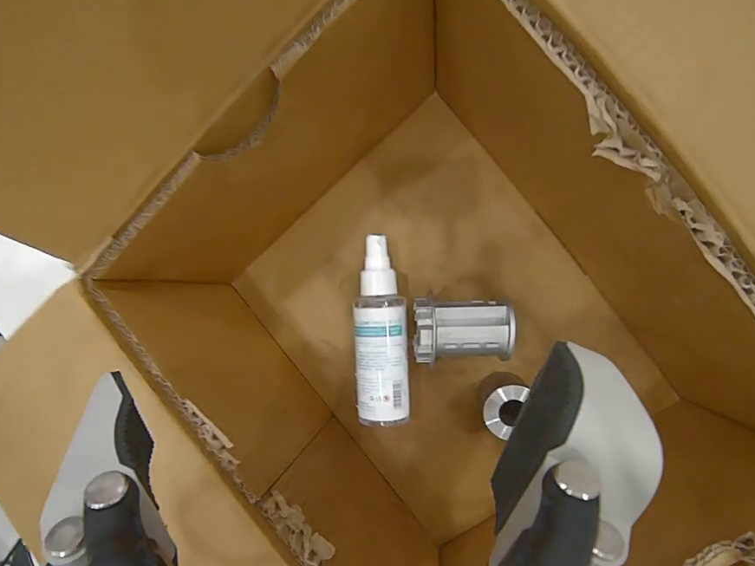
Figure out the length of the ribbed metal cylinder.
Around 6.8 cm.
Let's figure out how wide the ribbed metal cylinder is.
Around 3.7 cm.
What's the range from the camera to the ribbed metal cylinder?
Around 28.2 cm.
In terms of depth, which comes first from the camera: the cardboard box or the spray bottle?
The cardboard box.
